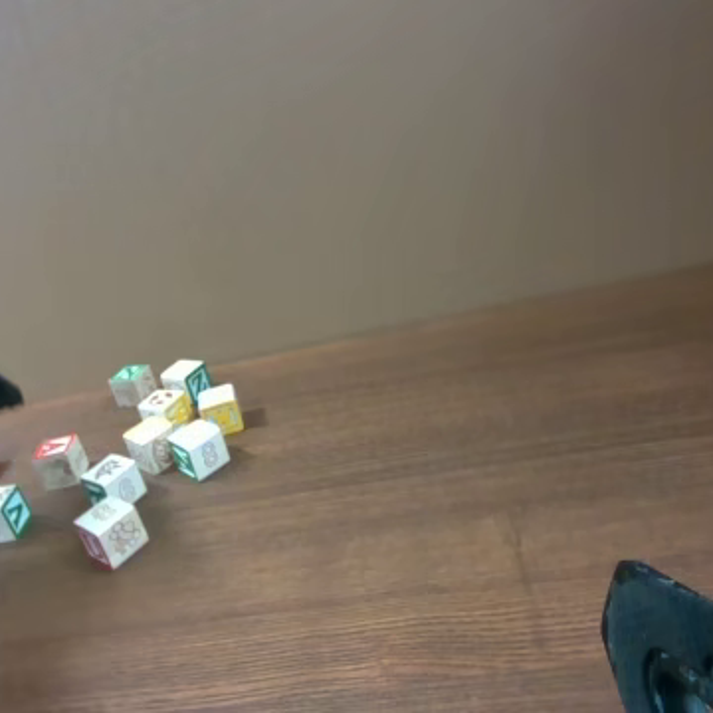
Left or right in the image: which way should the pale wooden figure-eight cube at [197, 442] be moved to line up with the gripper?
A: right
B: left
A: right
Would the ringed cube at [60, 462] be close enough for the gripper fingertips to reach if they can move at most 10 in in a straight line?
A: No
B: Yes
A: No
